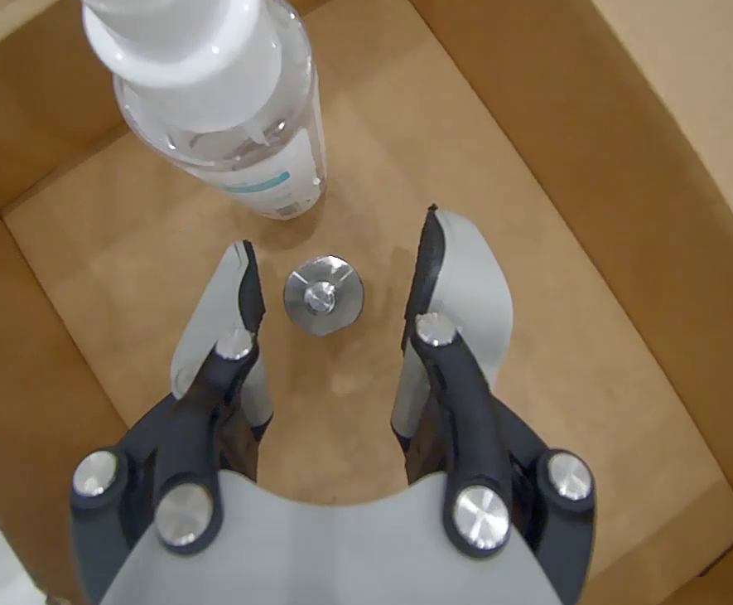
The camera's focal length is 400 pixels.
### Tell me the distance from the viewpoint to the spray bottle at (232, 126). Reply in plain English.
Somewhere near 6.7 cm.

### Determine whether the cardboard box at (581, 153) is positioned at a distance of less than 20 cm from the camera.
Yes.

### Now find how far the cardboard box at (581, 153) is from the spray bottle at (232, 126). Reply in plain English.
About 12.6 cm.

### The spot at pixel (143, 408) farther than the spot at pixel (65, 45) by? Reply in plain English.
The gap is 6.1 cm.

### please estimate depth for the spot at pixel (9, 397)
Reply in plain English.
Estimated at 12.6 cm.

### Quick one: the spot at pixel (284, 246) or the spot at pixel (326, 292), which is farther out from the camera? Reply in plain English.
The spot at pixel (284, 246) is further away.

